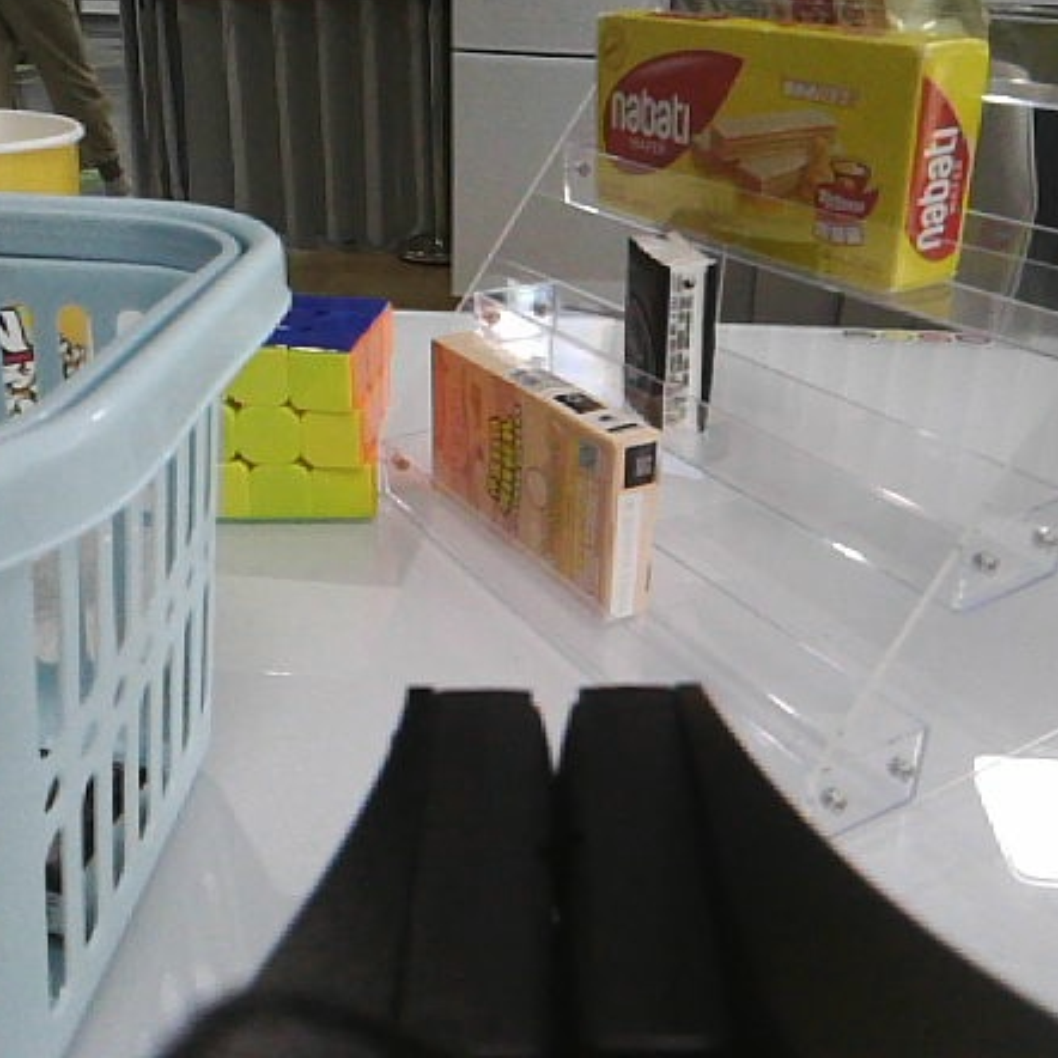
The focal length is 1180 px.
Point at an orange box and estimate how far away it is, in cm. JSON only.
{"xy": [810, 147], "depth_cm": 46.6}
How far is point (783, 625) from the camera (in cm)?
50.3
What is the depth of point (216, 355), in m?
0.274
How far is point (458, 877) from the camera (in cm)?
8.4
